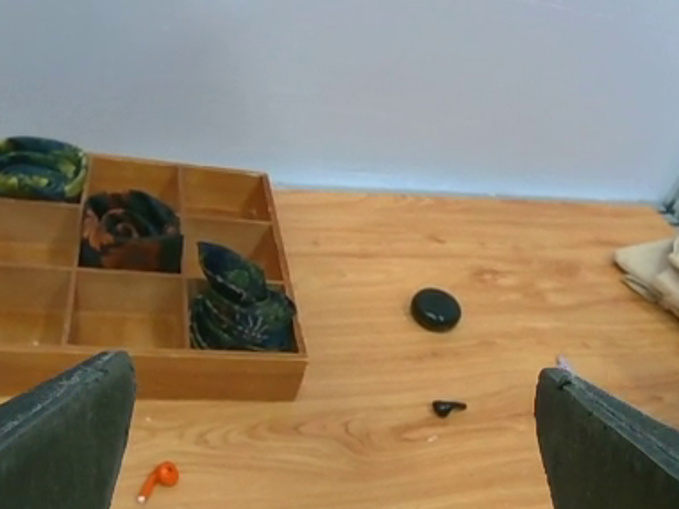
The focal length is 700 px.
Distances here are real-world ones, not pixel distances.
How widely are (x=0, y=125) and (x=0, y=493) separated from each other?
26.50 inches

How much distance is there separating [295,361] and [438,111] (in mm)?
426

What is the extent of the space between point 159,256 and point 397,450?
24.1 cm

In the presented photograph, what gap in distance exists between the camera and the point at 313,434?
0.53 meters

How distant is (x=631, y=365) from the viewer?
0.70 meters

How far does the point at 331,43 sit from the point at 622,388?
0.45 m

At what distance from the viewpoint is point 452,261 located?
0.76 metres

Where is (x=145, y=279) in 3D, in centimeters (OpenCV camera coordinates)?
(-15.3, 2.0, 55.1)

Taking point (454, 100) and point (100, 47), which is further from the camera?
point (454, 100)

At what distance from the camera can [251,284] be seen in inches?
20.96

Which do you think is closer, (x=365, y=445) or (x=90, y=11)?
(x=365, y=445)

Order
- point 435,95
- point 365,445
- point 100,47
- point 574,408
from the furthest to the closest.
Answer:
point 435,95
point 100,47
point 365,445
point 574,408

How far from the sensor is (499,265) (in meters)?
0.79

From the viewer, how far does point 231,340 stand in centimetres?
51.8

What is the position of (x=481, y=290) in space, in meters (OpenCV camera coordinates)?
(0.149, 0.038, 0.736)

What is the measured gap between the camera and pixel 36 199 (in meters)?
0.60

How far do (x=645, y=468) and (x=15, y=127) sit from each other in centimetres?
71.1

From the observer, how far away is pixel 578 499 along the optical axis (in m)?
0.12

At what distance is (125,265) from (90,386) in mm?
440

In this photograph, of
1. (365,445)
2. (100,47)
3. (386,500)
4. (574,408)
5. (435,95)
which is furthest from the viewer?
(435,95)

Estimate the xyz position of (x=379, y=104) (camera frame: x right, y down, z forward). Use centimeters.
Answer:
(4.5, -16.9, 80.0)

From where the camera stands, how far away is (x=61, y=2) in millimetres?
629

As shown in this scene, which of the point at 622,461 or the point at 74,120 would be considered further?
the point at 74,120
